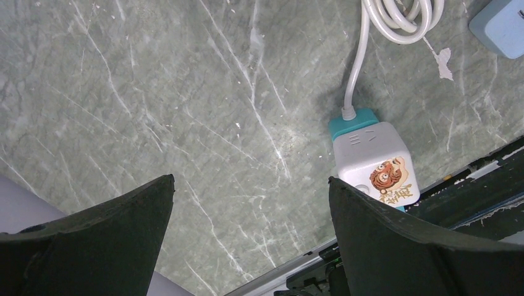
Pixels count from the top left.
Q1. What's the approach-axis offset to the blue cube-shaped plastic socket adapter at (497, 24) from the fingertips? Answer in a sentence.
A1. The approach depth from the fingertips to the blue cube-shaped plastic socket adapter at (497, 24) is about 13.0 cm.

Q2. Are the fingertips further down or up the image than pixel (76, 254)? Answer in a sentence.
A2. In the image, the fingertips appear further up.

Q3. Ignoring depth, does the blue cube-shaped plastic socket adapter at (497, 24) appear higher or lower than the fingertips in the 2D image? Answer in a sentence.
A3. The blue cube-shaped plastic socket adapter at (497, 24) is higher in the 2D image.

